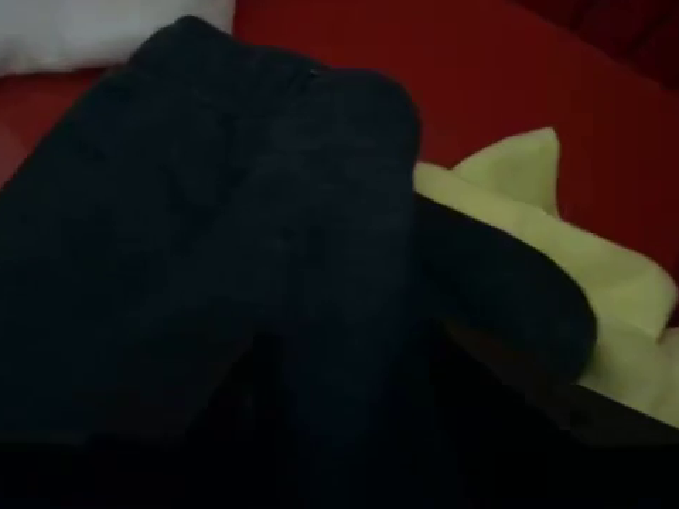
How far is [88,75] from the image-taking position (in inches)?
8.03

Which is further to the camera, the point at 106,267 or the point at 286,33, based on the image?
the point at 286,33

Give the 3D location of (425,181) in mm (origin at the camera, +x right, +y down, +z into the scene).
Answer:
(30, -26, 165)

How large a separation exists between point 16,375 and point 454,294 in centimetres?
12.4

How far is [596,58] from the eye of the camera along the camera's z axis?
10.03 inches

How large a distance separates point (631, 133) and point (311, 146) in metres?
0.189

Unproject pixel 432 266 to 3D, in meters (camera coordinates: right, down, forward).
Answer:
(0.027, 0.004, 0.138)

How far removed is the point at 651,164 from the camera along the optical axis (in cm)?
23.9

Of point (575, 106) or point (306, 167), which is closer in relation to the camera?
point (306, 167)

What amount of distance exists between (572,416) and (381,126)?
10.3cm

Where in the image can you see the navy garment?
(200, 242)

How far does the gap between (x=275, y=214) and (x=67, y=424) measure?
0.257ft

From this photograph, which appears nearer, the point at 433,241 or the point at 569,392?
the point at 569,392

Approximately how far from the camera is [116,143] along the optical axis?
15.4 centimetres

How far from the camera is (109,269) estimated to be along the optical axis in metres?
0.135

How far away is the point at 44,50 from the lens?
0.623 feet

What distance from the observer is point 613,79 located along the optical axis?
25.2 centimetres

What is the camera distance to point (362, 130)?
0.471 feet
